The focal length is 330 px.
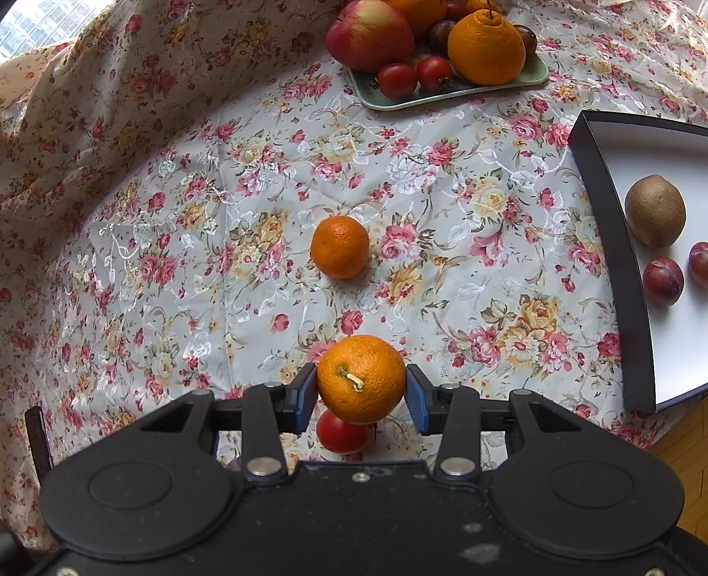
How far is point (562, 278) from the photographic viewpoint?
190 millimetres

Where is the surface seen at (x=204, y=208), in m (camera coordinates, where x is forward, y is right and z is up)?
(0.261, -0.140, 0.073)

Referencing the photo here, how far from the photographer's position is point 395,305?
0.209 metres

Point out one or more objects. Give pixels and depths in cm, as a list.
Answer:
- floral tablecloth (133, 222): 27.8 cm
- red tomato (342, 432): 17.7 cm
- orange (361, 379): 11.7 cm

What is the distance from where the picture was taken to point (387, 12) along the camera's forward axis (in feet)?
0.627

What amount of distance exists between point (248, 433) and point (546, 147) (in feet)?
0.856

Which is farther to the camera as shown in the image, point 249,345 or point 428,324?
point 249,345

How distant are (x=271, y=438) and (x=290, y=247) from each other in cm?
18.3

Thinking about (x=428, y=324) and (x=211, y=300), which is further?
(x=211, y=300)

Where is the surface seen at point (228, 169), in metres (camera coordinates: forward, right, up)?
(0.260, -0.118, 0.107)

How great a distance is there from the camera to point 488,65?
198 millimetres

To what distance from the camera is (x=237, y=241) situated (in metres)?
0.244

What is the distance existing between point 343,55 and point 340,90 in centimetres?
3.7

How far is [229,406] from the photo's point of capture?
0.282 feet

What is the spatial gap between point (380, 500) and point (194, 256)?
0.258 meters

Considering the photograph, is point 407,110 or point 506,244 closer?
point 506,244

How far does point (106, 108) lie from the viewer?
0.230 m

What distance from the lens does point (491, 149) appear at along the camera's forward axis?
216 mm
